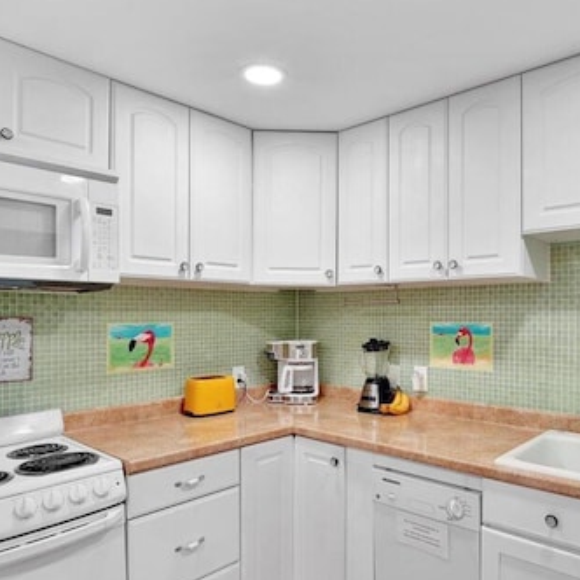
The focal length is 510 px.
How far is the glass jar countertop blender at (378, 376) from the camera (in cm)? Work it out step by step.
Edges: (382, 338), (376, 413)
True size ~ 37.1 cm
Size in the image = sqrt((382 - 376)**2 + (413 - 338)**2) = 75 px
Depth = focal length * true size / size in the image = 510 * 37.1 / 75 = 252.3 cm
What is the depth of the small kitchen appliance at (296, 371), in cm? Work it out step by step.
Edges: (293, 339), (293, 403)
True size ~ 34.0 cm
Size in the image = 403 - 339 = 64 px
Depth = focal length * true size / size in the image = 510 * 34.0 / 64 = 270.9 cm
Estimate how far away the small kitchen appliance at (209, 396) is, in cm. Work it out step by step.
Edges: (182, 396), (238, 396)
True size ~ 25.8 cm
Size in the image = 238 - 182 = 56 px
Depth = focal length * true size / size in the image = 510 * 25.8 / 56 = 235.0 cm
